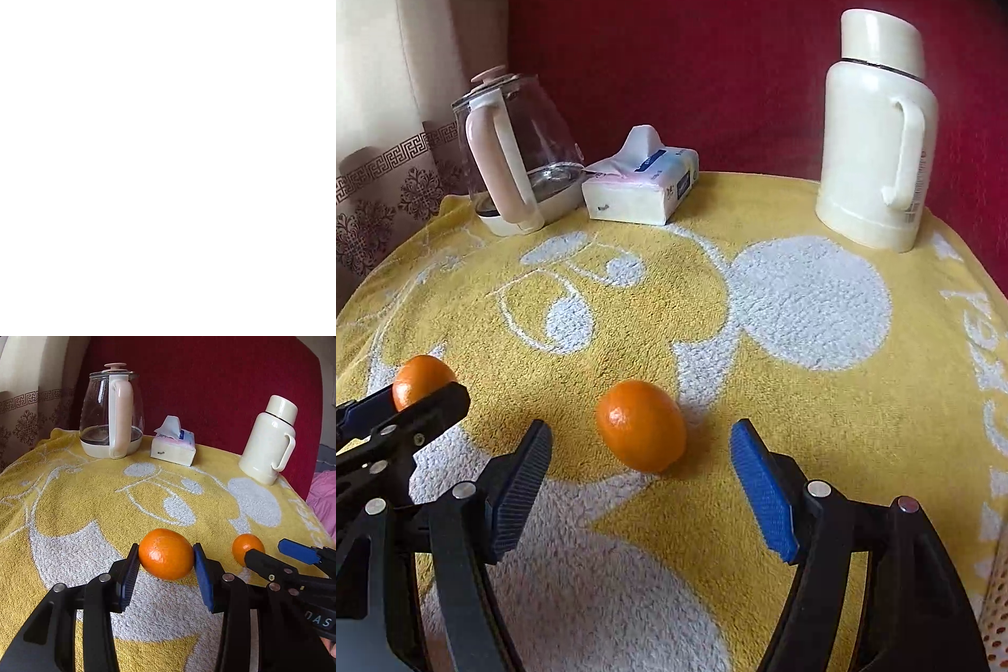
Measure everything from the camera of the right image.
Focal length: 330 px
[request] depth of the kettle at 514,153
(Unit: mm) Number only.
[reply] 258
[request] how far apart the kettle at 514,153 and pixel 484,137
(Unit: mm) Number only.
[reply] 46
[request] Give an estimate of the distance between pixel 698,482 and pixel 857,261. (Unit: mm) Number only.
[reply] 230
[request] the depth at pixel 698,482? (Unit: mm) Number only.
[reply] 143
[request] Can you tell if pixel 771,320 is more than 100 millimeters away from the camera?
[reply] yes
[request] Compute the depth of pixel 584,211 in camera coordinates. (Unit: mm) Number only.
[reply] 358
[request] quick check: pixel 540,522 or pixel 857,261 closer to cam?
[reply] pixel 540,522
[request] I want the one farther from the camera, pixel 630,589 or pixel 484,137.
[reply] pixel 484,137
